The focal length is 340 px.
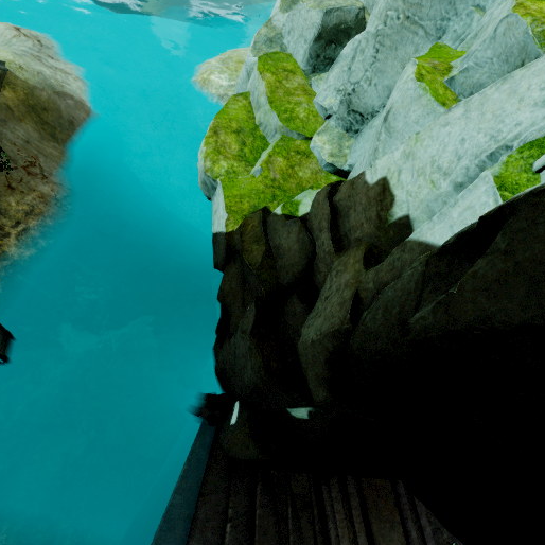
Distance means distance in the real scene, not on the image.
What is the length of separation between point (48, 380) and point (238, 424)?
4.51 m

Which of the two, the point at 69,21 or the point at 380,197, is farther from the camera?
the point at 69,21

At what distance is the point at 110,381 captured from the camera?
321 inches

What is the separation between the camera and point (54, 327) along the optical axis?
8.20 metres

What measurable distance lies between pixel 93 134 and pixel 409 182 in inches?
427

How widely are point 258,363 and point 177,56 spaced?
14231 millimetres

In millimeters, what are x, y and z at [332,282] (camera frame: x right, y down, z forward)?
(777, 117, 4380)

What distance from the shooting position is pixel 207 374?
8842 millimetres

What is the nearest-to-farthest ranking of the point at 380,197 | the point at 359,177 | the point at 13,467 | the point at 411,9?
the point at 380,197, the point at 359,177, the point at 411,9, the point at 13,467

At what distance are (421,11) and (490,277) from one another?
23.1 ft

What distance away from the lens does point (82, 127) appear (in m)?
10.5

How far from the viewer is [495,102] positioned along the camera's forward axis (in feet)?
9.46

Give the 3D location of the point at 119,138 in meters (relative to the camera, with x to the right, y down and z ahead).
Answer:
(-5.22, -4.60, 11.38)

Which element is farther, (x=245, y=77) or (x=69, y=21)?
(x=69, y=21)

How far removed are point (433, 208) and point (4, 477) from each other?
8.84m

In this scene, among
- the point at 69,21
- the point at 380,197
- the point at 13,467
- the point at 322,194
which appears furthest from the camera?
the point at 69,21

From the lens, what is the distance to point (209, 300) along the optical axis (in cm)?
976

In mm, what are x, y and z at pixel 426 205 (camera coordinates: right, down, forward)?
(1639, -722, 3523)

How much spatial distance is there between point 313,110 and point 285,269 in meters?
5.27

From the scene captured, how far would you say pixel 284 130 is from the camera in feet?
28.2

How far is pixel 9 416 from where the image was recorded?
23.8 ft

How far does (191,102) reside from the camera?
1298 cm

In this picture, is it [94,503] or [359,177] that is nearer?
[359,177]
